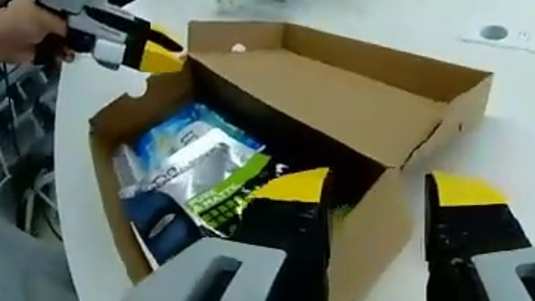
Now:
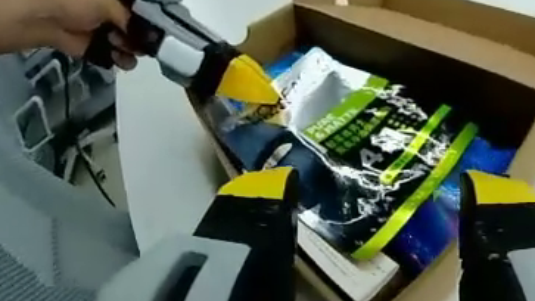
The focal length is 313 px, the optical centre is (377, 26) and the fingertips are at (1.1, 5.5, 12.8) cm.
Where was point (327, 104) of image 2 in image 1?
[212, 175]
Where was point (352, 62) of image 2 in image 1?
[241, 119]
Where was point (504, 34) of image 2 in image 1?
[396, 76]
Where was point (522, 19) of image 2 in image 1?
[412, 60]
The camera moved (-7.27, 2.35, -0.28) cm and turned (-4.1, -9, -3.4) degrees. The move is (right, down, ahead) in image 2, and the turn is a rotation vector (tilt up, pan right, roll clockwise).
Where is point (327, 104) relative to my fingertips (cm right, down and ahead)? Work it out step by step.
Match in image 1: (212, 175)
Lens distortion: too large to triangulate
Depth by eye ≈ 21.6 cm
Right of the camera = (x − centre x) × depth ÷ focal length = (327 − 377) × 21.6 ÷ 313 = -3.5 cm
Down from the camera = (y − centre y) × depth ÷ focal length = (104 − 26) × 21.6 ÷ 313 = 5.4 cm
Offset = (right, down, depth) − fingertips = (-3.5, 5.4, 21.6) − (1.1, 5.5, 12.8) = (-4.6, -0.1, 8.8) cm
Would closing now pinch that exact spot? no
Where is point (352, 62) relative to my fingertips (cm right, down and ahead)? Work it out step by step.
Match in image 1: (241, 119)
Lens distortion: too large to triangulate
Depth by eye ≈ 29.7 cm
Right of the camera = (x − centre x) × depth ÷ focal length = (352 − 377) × 29.7 ÷ 313 = -2.4 cm
Down from the camera = (y − centre y) × depth ÷ focal length = (62 − 26) × 29.7 ÷ 313 = 3.4 cm
Offset = (right, down, depth) − fingertips = (-2.4, 3.4, 29.7) − (1.1, 5.5, 12.8) = (-3.5, -2.1, 16.9) cm
Would closing now pinch that exact spot? no
